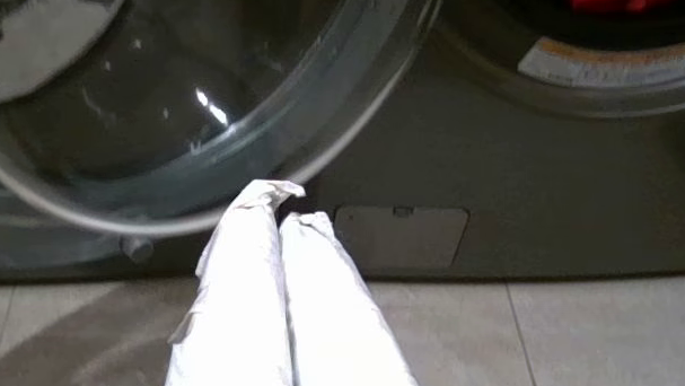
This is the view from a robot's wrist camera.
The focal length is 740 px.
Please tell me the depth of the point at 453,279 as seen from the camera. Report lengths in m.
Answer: 1.062 metres
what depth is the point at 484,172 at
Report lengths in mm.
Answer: 907 millimetres
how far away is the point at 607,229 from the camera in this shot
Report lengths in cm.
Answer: 100.7 centimetres
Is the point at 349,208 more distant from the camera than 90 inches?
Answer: No
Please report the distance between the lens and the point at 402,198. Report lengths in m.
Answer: 0.925 metres
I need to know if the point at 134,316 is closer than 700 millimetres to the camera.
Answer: No
